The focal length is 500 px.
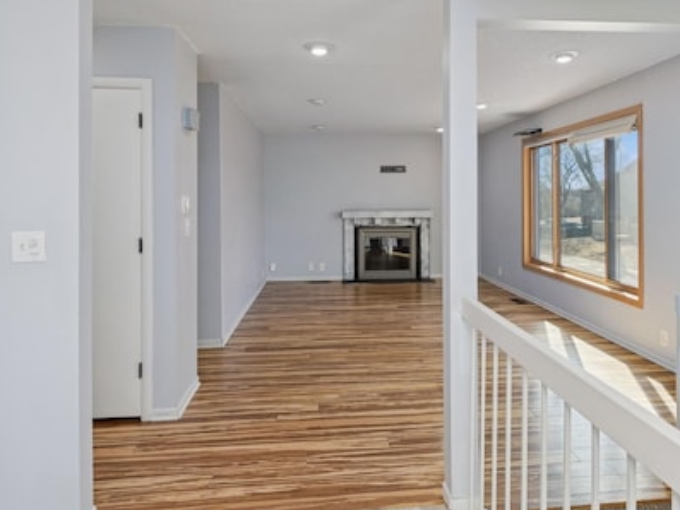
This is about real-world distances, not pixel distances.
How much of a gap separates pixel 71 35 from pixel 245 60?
69.5 inches

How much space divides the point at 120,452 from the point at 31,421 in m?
0.80

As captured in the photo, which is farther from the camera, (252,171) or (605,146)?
(252,171)

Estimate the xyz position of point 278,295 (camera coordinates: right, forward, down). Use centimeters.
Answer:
(-78, 667, 50)

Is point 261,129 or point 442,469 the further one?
point 261,129

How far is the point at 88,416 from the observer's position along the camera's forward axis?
212 centimetres

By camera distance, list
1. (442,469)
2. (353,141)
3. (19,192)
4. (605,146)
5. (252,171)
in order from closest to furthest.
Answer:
(19,192)
(442,469)
(605,146)
(252,171)
(353,141)

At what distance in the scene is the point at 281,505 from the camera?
223 centimetres

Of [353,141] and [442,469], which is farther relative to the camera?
[353,141]

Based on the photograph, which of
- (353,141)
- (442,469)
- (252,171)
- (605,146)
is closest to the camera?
(442,469)

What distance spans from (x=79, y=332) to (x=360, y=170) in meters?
5.97

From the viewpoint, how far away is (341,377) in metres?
3.69

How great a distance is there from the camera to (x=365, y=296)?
651 cm

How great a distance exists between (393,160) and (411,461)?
568 cm

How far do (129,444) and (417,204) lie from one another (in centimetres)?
567

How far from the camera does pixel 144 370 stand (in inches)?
120

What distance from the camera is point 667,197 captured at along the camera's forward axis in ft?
11.7

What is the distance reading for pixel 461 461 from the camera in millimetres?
2078

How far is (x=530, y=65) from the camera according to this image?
3.55m

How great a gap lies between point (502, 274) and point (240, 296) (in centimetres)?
370

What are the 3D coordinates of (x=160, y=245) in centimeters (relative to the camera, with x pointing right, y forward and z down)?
(-104, 300, -7)

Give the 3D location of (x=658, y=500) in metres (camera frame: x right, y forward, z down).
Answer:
(1.43, 2.24, 1.09)

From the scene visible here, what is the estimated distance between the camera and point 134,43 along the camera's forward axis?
288 cm
